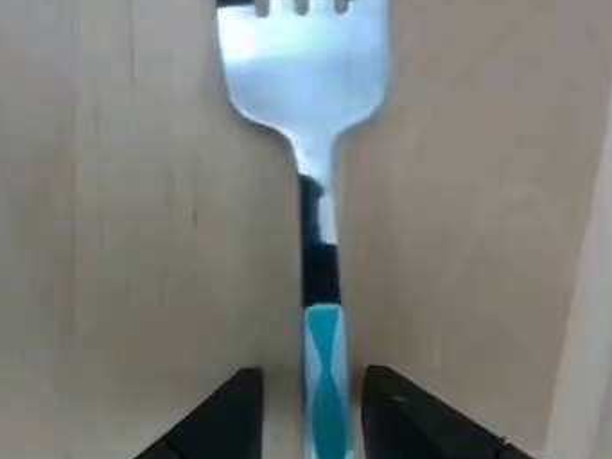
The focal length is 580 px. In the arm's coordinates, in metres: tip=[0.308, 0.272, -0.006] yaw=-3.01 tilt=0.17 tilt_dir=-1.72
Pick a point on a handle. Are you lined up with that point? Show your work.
Handle: pixel (325, 366)
Going straight down, the gripper lands at: (313, 392)
Offset right in the picture ≈ 0.000 m
Offset up in the picture ≈ 0.009 m
Picture right, in the arm's axes = (cos(yaw), sin(yaw)) = (cos(-3.01), sin(-3.01)) = (-0.991, -0.131)
Picture up, in the arm's axes = (-sin(yaw), cos(yaw)) = (0.131, -0.991)
Move = offset right · picture right + offset up · picture up = 0.000 · (-0.991, -0.131) + 0.009 · (0.131, -0.991) = (0.001, -0.009) m
New position = tip + move = (0.308, 0.272) + (0.001, -0.009) = (0.309, 0.263) m
Length of the move = √(0.001² + (-0.009)²) = 0.009 m
Lined up (within 0.02 m)? 0.009 < 0.02, so yes
